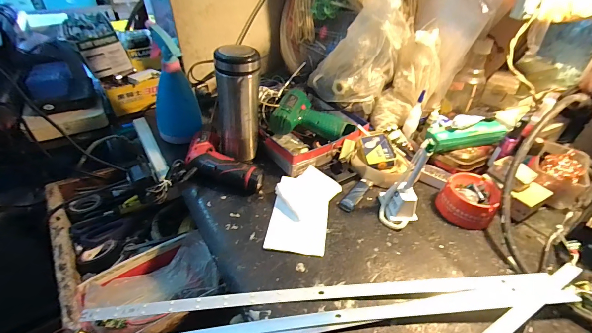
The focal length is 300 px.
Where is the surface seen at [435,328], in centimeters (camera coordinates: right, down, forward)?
(16.3, 19.0, 34.8)

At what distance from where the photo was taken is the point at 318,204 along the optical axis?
475 millimetres

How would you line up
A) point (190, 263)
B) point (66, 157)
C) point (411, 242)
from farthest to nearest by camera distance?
point (66, 157) → point (190, 263) → point (411, 242)

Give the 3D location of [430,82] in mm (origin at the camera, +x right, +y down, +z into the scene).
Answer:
(257, -162, 567)

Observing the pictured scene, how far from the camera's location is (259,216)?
1.519 ft

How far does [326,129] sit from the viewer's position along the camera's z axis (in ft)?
1.820

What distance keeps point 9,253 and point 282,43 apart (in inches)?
32.50

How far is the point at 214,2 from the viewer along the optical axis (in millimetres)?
605

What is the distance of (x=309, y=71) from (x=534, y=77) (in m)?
0.498

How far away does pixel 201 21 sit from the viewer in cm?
60.2

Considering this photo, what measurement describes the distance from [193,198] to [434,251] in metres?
0.386

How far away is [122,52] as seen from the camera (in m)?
0.617

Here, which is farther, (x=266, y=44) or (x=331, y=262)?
(x=266, y=44)

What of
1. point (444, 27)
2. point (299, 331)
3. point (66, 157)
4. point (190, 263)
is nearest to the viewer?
point (299, 331)

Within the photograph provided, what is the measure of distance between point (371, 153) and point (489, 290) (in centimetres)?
26.4

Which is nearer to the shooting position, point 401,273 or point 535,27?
point 401,273

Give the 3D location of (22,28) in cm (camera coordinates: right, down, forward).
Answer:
(-60.4, -30.4, 65.4)

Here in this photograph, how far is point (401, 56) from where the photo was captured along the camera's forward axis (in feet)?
1.872

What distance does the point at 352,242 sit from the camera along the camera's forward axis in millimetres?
430

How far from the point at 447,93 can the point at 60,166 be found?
0.845 m

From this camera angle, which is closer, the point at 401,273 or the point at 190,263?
the point at 401,273

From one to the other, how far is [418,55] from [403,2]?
15.3 cm

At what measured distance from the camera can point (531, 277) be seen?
0.384m
